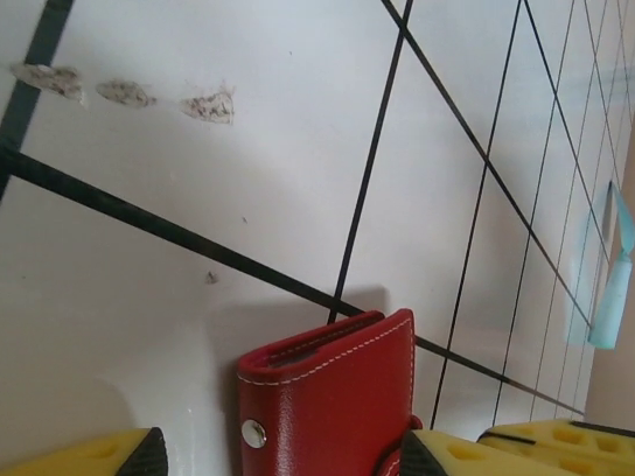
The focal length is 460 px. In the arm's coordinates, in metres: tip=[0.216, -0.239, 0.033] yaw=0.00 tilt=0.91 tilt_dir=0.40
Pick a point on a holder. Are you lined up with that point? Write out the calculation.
Holder: at (325, 443)
Spot straight below the gripper: (201, 415)
Gap right in the picture ≈ 0.026 m
Gap up in the picture ≈ -0.012 m
Picture right, in the arm's axes = (cos(yaw), sin(yaw)) = (cos(0.00), sin(0.00)) = (1.000, 0.000)
Picture up, in the arm's axes = (-sin(yaw), cos(yaw)) = (0.000, 1.000)
Move = gap right × picture right + gap up × picture up = 0.026 × (1.000, 0.000) + (-0.012) × (0.000, 1.000) = (0.026, -0.012) m
Goal = tip + move = (0.216, -0.239) + (0.026, -0.012) = (0.242, -0.251) m
Length of the move = √(0.026² + (-0.012)²) = 0.029 m
Lined up (within 0.02 m)? 0.029 ≥ 0.02, so no
